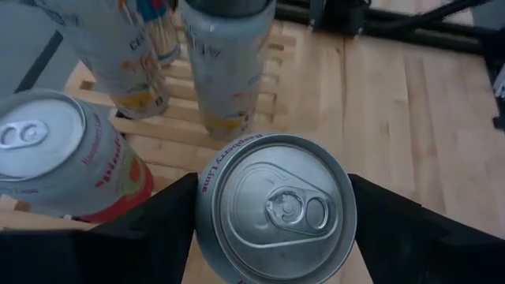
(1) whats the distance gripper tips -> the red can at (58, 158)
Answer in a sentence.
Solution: The straight-line distance between the gripper tips and the red can at (58, 158) is 0.115 metres.
